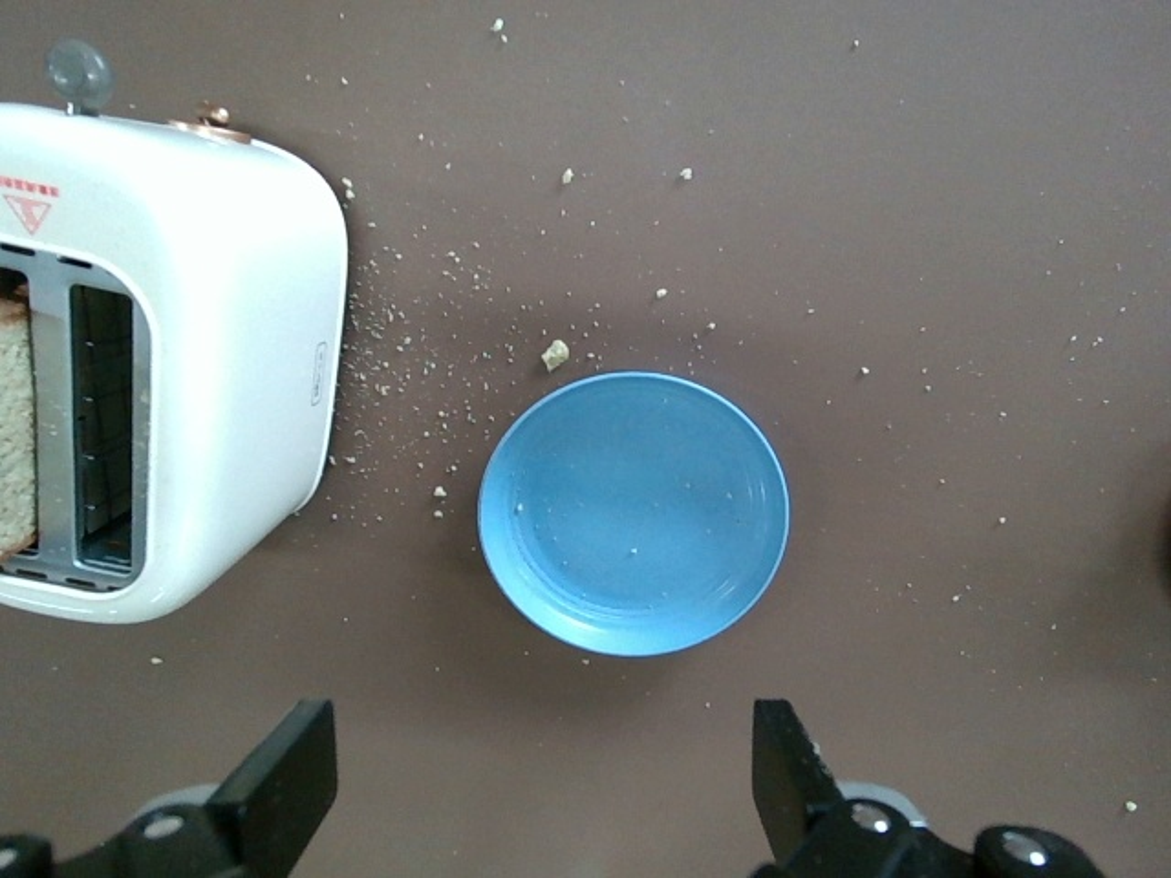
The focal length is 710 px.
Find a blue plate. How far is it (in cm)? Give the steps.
Location: (635, 498)
Edge pixels: (480, 514), (787, 514)
Apparent size = 787 - 480 = 307 px
Physical size: about 19.5 cm
Depth = focal length * physical size / apparent size = 710 * 19.5 / 307 = 45.1 cm
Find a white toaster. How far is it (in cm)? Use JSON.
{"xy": [172, 251], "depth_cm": 27.1}
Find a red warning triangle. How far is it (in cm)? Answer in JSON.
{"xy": [30, 211], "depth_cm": 26.4}
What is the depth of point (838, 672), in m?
0.512
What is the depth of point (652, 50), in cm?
38.6
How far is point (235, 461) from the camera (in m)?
0.328
